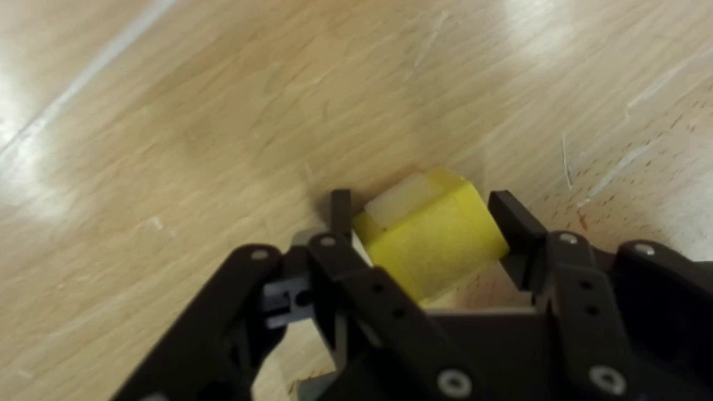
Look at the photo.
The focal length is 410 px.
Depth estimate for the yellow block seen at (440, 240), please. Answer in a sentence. The depth is 13.3 centimeters.
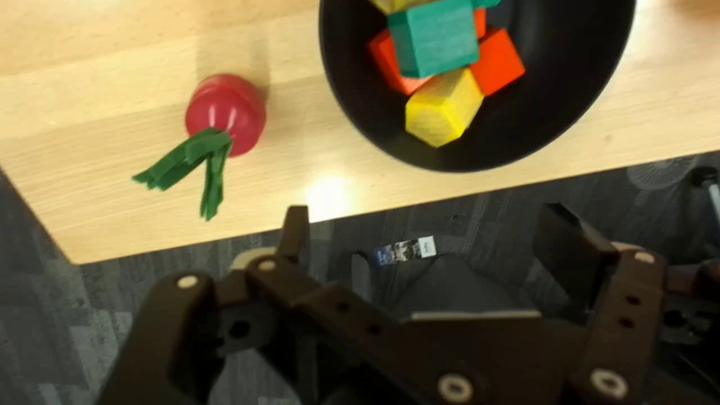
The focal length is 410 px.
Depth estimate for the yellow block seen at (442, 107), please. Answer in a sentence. The depth is 24.9 centimeters.
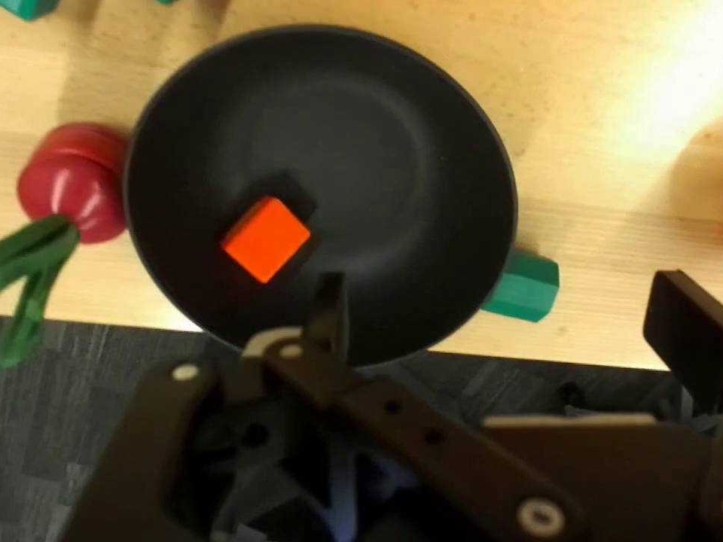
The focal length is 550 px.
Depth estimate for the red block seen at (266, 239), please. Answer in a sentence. The depth is 29.0 centimeters.
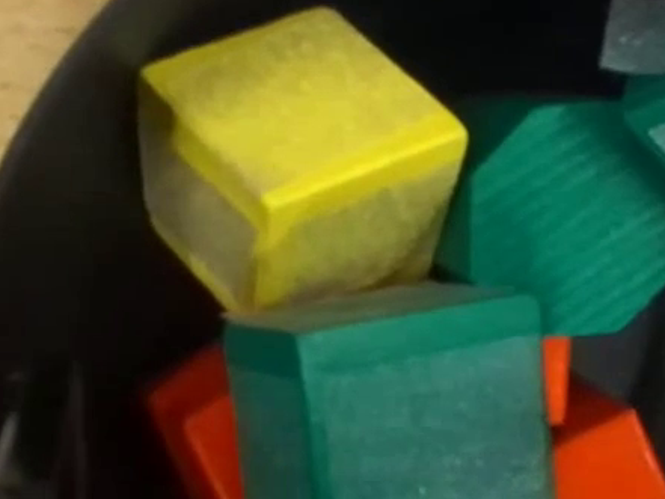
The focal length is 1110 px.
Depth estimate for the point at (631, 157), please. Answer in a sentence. The depth is 17.9 centimeters.
